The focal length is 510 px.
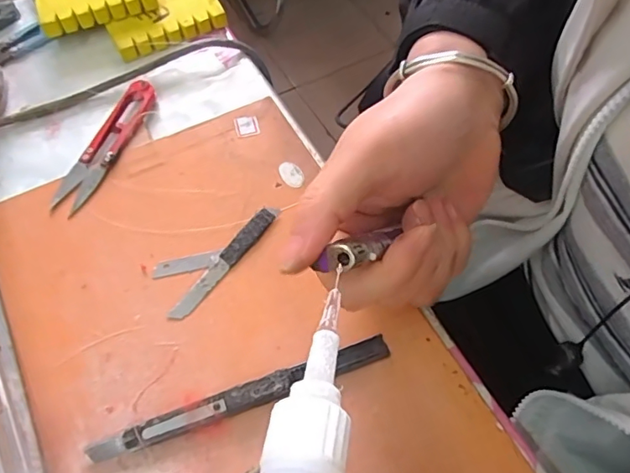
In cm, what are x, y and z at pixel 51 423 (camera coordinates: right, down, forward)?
(-12.2, 8.7, 23.9)

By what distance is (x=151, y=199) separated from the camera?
0.990 ft

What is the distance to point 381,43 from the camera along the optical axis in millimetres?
1333

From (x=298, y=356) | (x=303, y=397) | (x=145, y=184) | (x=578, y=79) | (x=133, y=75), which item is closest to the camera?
(x=303, y=397)

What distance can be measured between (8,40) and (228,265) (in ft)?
0.83

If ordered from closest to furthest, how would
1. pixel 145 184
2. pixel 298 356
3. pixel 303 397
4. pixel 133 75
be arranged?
pixel 303 397 → pixel 298 356 → pixel 145 184 → pixel 133 75

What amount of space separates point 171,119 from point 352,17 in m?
1.22

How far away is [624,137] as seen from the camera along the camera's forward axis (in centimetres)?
20.3

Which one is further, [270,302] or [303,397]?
[270,302]

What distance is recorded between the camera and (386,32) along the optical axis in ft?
4.47

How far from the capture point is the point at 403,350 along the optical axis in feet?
0.83

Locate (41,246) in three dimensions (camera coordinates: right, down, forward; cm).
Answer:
(-15.2, 0.6, 28.6)

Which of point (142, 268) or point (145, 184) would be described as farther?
point (145, 184)

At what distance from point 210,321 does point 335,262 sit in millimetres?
104

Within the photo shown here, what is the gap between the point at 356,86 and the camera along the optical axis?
4.257 ft

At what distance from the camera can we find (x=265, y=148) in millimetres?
321

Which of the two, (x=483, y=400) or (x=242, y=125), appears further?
(x=242, y=125)

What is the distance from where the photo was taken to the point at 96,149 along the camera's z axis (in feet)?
1.05

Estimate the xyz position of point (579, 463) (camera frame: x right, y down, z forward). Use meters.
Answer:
(0.154, 0.133, 0.299)

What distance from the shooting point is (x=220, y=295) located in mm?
272

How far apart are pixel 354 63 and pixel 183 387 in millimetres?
1188

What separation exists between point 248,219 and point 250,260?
0.084ft

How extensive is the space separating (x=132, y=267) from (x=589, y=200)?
0.757 ft
